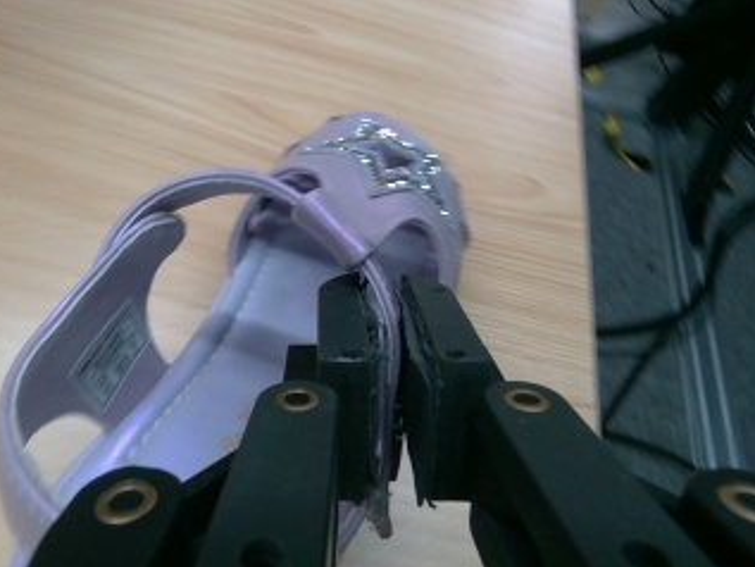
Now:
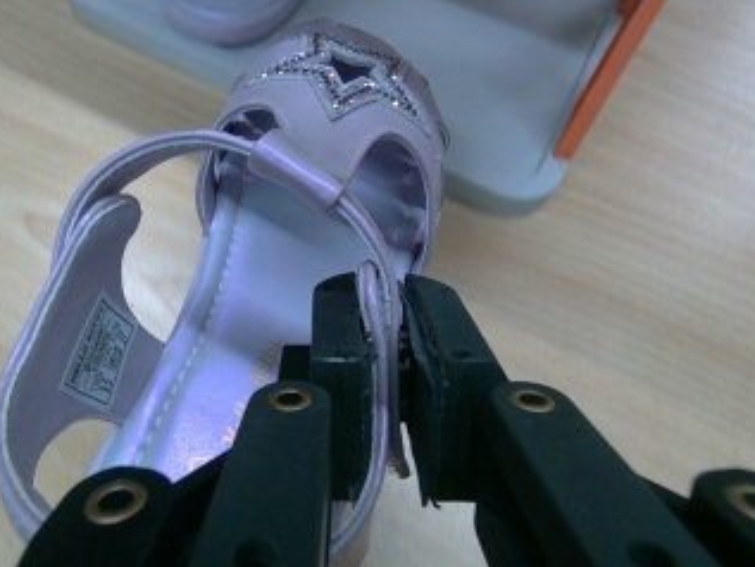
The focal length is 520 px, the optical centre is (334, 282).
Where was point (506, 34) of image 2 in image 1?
out of view
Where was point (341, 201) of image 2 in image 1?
moved
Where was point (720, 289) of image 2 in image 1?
out of view
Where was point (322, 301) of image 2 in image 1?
on the gripper
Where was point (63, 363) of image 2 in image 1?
moved
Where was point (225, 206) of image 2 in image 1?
moved
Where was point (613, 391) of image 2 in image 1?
out of view
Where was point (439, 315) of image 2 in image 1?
on the gripper
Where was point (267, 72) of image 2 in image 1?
moved
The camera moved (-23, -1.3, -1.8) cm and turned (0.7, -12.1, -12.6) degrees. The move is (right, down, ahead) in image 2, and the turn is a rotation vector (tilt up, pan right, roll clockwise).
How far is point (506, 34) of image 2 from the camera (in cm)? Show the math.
Same point in image 1: out of view, so can't triangulate
Depth ≈ 24.1 cm
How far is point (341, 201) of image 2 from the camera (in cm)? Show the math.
Same point in image 1: it moved, so can't triangulate
Depth ≈ 9.3 cm
